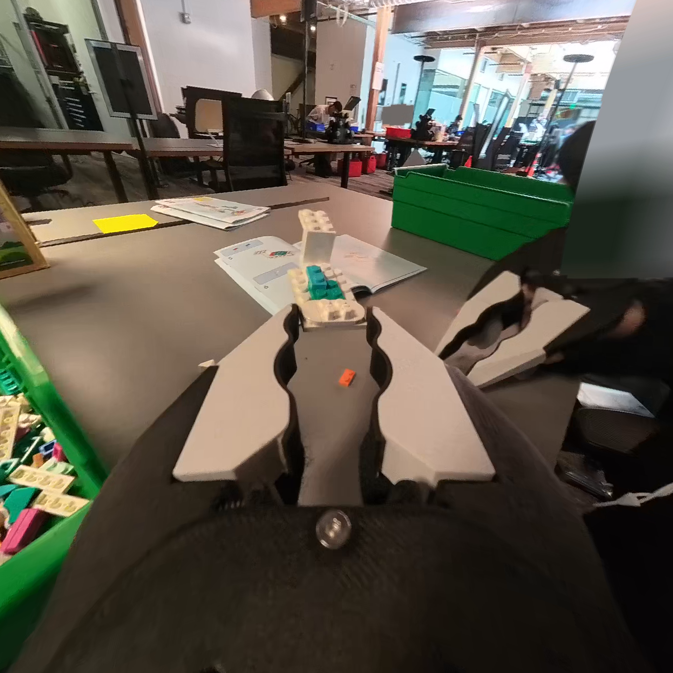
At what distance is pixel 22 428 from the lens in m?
0.169

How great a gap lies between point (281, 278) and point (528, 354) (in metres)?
0.244

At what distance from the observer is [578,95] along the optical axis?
4671 mm

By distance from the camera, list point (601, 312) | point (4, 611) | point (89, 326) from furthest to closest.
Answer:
point (89, 326), point (601, 312), point (4, 611)

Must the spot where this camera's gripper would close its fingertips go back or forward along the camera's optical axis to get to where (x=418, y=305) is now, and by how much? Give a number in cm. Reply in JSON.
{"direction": "forward", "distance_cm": 18.5}

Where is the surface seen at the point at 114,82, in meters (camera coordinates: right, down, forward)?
(-1.189, -1.362, 1.512)

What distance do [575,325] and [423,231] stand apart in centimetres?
38.8

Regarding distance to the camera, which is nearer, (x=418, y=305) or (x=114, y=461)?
(x=114, y=461)

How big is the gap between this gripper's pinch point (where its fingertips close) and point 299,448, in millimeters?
92

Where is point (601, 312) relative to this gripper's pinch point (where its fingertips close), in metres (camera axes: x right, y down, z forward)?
(0.176, -0.001, 0.035)

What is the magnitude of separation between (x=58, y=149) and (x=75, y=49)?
15.178 feet

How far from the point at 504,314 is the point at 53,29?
689.8 centimetres

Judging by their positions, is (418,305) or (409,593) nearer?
(409,593)

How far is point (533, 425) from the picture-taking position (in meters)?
0.212

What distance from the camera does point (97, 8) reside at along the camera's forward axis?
394.4 cm

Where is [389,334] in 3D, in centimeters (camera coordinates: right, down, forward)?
(2.1, -0.1, 11.1)

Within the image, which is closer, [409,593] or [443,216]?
[409,593]

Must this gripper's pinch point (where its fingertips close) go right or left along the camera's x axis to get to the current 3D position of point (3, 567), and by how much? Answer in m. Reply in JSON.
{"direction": "left", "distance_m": 0.104}

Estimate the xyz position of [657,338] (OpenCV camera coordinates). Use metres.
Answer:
(0.258, 0.002, 0.227)

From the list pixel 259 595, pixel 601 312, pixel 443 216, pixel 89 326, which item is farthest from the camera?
pixel 443 216

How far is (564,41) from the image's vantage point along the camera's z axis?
4589 millimetres

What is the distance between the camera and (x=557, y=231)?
231mm

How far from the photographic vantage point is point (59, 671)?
37 millimetres

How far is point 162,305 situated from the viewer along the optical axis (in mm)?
294

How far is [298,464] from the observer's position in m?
0.173

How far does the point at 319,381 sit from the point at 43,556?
0.164m

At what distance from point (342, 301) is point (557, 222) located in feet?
1.347
